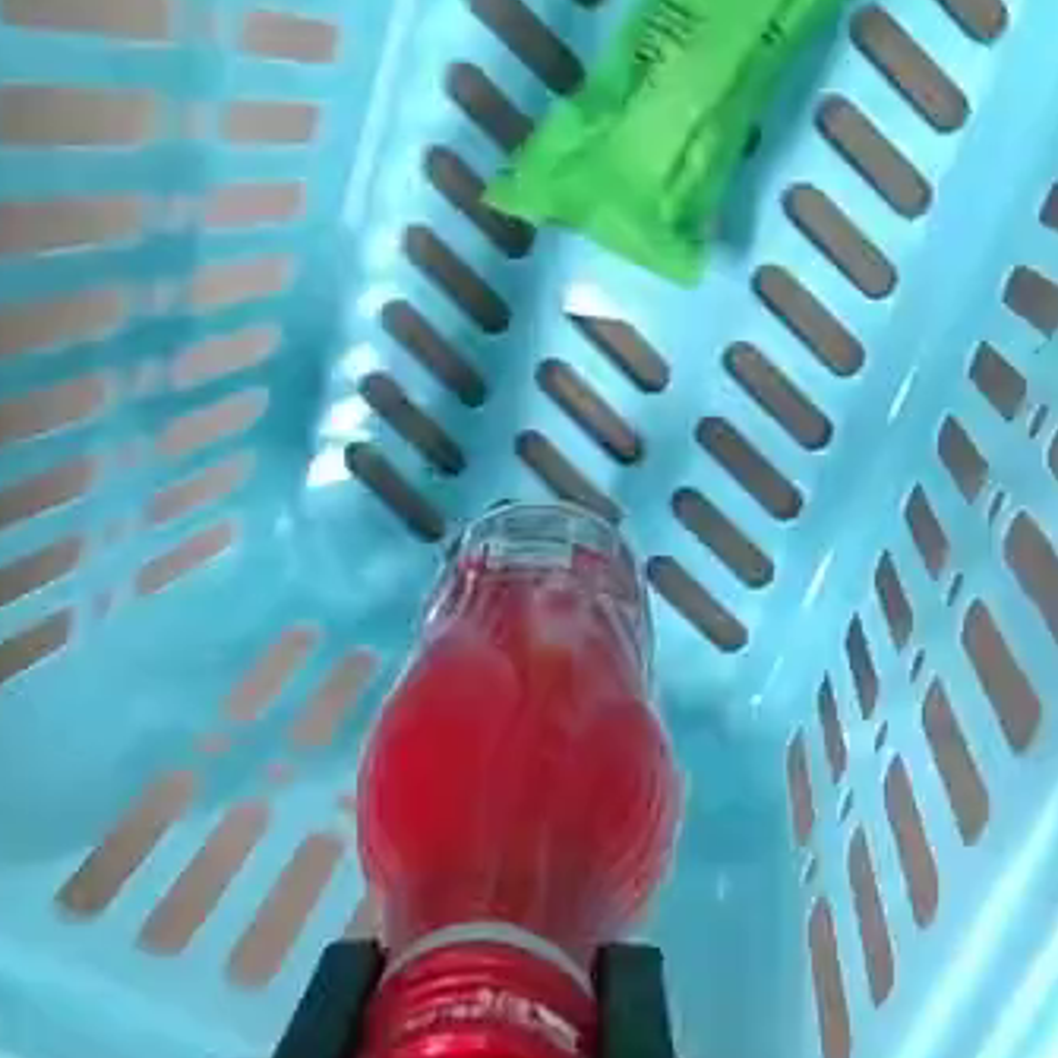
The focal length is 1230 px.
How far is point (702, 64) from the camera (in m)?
0.266
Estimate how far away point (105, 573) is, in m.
0.288
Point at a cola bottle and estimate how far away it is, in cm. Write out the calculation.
Location: (497, 794)
Endpoints: (365, 873), (658, 881)
Apparent size = sqrt((658 - 365)^2 + (881 - 873)^2) = 293 px
Physical size ≈ 4.1 cm
Distance = focal length * physical size / apparent size = 1230 * 4.1 / 293 = 17.2 cm
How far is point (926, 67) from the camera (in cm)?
29.7
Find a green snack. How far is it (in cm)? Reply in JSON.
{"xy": [750, 17], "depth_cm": 26.1}
